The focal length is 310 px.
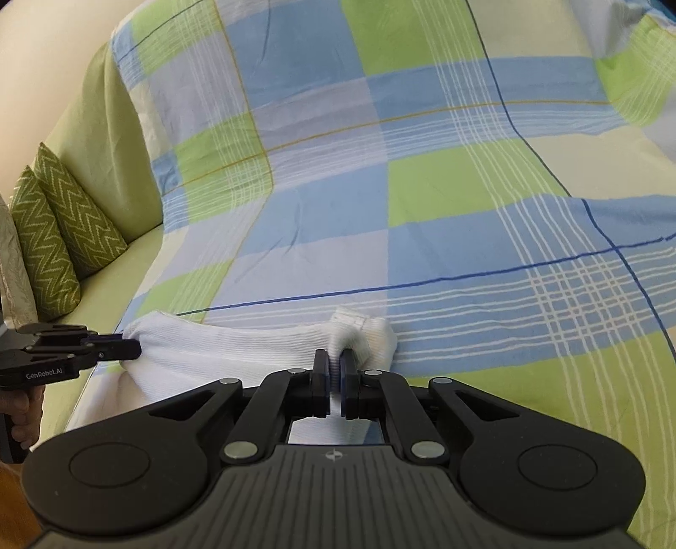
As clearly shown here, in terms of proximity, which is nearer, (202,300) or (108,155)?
(202,300)

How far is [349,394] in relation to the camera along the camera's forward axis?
0.092 metres

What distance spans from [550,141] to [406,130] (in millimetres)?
188

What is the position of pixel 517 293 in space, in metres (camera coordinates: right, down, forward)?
(0.113, 0.006, 0.169)

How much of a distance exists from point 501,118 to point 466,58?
0.098 m

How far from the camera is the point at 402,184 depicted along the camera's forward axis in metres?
0.310

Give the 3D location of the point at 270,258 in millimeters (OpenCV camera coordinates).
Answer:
(-64, -25, 300)

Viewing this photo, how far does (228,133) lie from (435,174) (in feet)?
1.006

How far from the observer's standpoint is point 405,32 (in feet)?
0.999

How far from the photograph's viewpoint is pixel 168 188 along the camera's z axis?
1.555ft

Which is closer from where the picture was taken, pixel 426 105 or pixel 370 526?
pixel 370 526

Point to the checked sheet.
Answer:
(423, 190)

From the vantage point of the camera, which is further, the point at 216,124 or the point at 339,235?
the point at 216,124

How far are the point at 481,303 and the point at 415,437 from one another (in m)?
0.138

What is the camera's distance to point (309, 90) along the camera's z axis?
0.367 m

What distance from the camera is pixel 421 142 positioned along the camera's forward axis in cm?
35.5

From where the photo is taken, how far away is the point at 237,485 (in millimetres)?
45

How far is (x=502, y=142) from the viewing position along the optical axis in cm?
30.0
